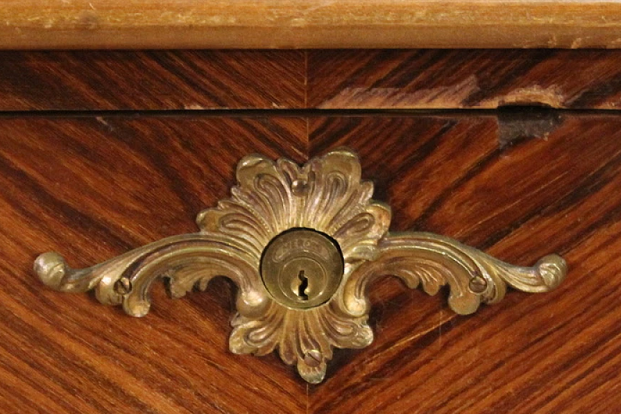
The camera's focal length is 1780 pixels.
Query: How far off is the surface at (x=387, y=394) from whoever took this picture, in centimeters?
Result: The camera is 43.9 centimeters from the surface at (x=387, y=394).
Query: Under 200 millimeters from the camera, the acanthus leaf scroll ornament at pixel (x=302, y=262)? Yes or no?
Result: No
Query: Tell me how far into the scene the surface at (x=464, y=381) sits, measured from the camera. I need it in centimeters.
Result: The surface at (x=464, y=381) sits about 43.8 centimeters away.
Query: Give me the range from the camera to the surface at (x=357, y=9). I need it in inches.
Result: I'd say 15.0 inches.
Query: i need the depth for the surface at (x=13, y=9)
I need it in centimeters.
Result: I'd estimate 38.4 centimeters.
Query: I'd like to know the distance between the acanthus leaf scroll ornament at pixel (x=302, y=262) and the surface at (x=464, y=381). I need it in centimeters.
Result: Roughly 5.3 centimeters in a straight line.
